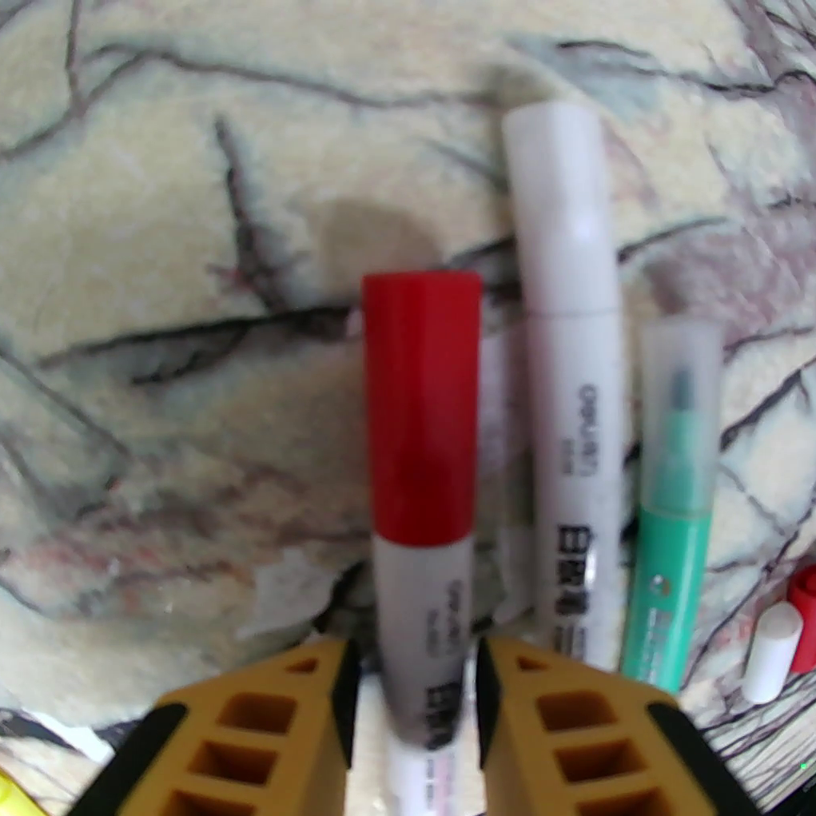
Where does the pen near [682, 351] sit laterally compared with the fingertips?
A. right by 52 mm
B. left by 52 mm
A
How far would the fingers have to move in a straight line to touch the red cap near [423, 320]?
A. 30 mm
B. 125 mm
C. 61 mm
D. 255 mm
C
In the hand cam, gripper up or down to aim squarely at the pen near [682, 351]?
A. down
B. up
B
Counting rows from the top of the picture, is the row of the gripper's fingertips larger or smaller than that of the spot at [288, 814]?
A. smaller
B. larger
A
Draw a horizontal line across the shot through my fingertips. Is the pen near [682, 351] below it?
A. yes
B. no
B
